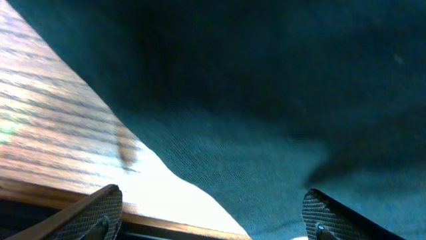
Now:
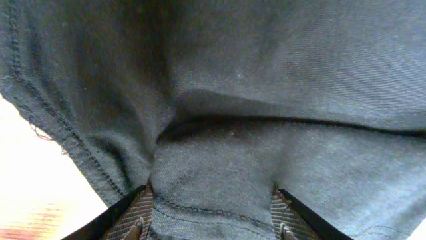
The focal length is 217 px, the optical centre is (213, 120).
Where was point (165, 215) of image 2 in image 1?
out of view
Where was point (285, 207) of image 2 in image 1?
on the gripper
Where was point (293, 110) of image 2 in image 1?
out of view
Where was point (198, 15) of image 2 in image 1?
moved
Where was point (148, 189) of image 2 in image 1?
on the gripper
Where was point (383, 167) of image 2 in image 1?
out of view
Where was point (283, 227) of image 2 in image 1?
on the gripper
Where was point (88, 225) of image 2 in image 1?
on the gripper
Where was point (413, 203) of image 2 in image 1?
out of view
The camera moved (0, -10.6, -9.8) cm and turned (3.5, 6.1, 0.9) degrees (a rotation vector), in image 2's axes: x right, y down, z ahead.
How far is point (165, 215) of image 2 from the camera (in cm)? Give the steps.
Match in image 1: out of view, so can't triangulate
Depth by eye ≈ 11.2 cm
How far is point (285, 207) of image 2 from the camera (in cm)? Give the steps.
Match in image 1: it moves with the camera, so can't triangulate
Depth by eye ≈ 7.9 cm
